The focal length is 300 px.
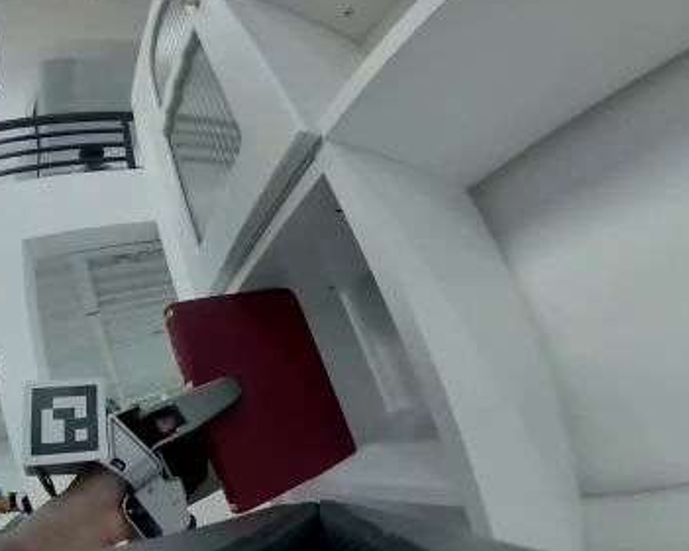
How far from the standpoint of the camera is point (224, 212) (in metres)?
0.291

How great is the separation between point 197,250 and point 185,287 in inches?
42.95

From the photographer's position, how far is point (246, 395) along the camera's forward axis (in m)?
0.268

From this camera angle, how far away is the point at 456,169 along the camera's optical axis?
0.319 m

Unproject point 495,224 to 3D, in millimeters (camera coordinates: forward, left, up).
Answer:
(356, -183, 68)

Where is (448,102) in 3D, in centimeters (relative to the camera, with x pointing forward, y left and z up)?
(21.5, -7.6, 13.1)

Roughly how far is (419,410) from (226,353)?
0.293 metres

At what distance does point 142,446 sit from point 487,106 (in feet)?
1.231

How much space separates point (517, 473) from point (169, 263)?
1.707m

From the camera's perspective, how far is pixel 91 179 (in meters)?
1.494

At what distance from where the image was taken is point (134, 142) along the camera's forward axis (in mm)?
1967

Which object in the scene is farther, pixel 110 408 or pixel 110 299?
pixel 110 299

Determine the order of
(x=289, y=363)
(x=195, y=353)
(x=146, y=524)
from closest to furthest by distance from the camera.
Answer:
1. (x=146, y=524)
2. (x=195, y=353)
3. (x=289, y=363)

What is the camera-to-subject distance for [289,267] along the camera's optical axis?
1.110 feet

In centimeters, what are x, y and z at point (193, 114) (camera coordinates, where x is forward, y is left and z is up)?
(35.7, 18.7, 21.8)

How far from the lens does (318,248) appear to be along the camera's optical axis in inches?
12.76

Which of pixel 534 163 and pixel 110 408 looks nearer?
pixel 110 408

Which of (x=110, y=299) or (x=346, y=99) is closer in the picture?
(x=346, y=99)

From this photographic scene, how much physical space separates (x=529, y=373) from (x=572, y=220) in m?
0.177

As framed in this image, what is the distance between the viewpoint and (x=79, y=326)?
2066 millimetres

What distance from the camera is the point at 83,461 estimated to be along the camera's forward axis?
13.2 cm

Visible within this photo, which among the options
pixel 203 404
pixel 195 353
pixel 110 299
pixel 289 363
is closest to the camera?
pixel 203 404

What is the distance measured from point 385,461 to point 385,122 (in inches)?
11.32
